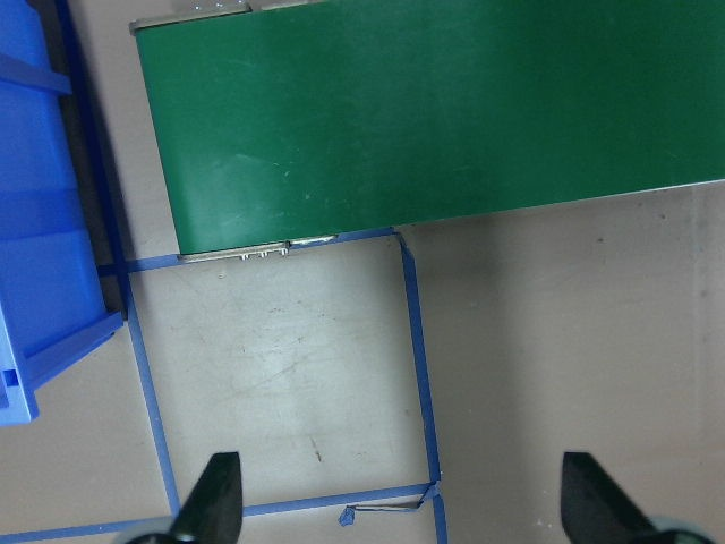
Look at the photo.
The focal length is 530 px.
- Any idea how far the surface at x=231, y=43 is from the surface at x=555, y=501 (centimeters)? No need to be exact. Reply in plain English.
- It comes to 47 cm.
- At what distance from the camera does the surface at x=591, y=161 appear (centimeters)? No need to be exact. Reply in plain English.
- Around 36 cm.
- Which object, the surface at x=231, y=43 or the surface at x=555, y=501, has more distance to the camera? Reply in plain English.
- The more distant is the surface at x=555, y=501.
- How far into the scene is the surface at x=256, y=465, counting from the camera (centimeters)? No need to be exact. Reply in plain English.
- About 48 cm.
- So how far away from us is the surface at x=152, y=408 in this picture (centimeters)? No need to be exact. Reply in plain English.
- It's roughly 47 cm from the lens.
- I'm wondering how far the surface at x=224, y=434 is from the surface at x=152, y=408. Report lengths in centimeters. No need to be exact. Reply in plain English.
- About 7 cm, straight-line.
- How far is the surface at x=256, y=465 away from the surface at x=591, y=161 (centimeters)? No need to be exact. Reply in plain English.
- They're about 38 cm apart.
